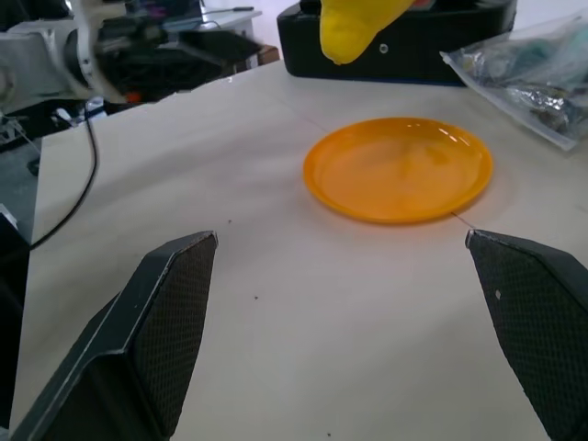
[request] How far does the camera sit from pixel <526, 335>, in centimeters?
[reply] 7.6 centimeters
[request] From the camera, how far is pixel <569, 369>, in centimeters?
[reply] 6.4 centimeters
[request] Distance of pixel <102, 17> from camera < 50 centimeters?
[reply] yes
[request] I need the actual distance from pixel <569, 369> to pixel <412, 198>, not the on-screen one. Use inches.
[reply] 11.7 inches
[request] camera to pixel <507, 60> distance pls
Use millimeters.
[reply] 450 millimeters
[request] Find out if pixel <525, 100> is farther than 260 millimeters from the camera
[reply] yes
